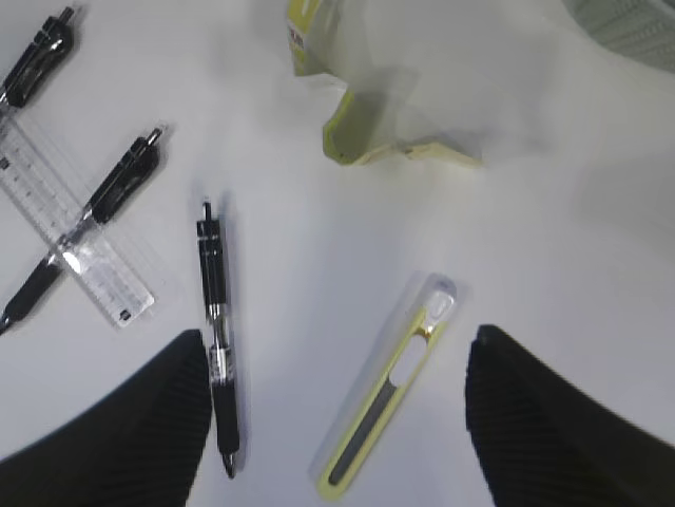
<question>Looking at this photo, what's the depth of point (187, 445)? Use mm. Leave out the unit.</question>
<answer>104</answer>
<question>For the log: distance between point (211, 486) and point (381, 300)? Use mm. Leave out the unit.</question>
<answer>143</answer>
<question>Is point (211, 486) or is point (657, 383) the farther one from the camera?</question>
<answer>point (211, 486)</answer>
